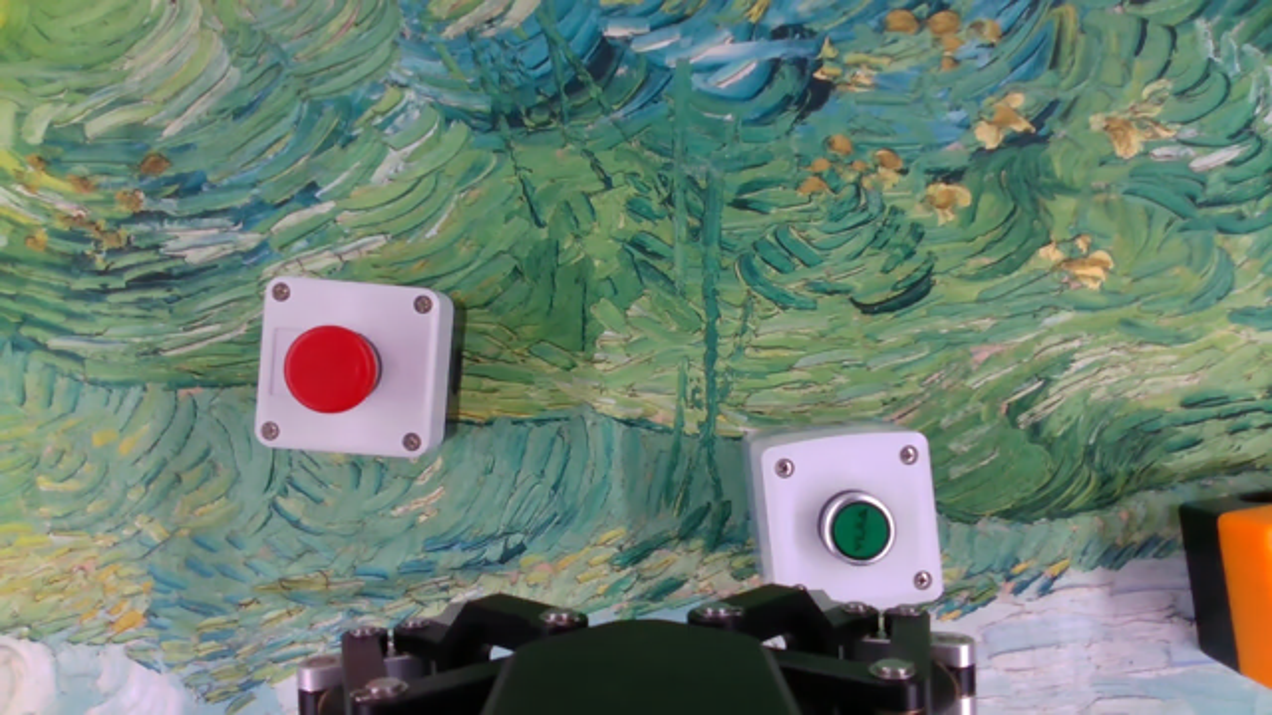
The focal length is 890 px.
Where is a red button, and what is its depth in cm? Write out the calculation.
Position in the image: (332, 360)
Edges: (285, 369), (378, 369)
Apparent size = 378 - 285 = 93 px
Actual size: about 3.6 cm
Distance from the camera = focal length * actual size / apparent size = 890 * 3.6 / 93 = 34.5 cm
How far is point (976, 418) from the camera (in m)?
0.451
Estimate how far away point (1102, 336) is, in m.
0.451
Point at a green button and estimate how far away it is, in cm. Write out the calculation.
Position in the image: (859, 525)
Edges: (831, 531), (889, 531)
Apparent size = 889 - 831 = 58 px
Actual size: about 2.3 cm
Distance from the camera = focal length * actual size / apparent size = 890 * 2.3 / 58 = 35.3 cm
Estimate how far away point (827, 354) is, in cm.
44.9
